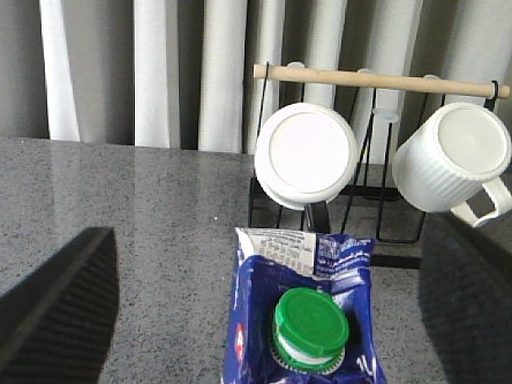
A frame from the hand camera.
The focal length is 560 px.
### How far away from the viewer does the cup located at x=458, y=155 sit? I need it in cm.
About 48.6 centimetres.

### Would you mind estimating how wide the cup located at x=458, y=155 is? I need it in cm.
Probably around 10.1 centimetres.

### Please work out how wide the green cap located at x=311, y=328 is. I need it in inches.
Just about 1.2 inches.

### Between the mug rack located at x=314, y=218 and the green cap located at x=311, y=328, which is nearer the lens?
The green cap is closer.

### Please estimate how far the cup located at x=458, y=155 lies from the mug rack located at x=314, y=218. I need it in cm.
Best guess: 13.5 centimetres.

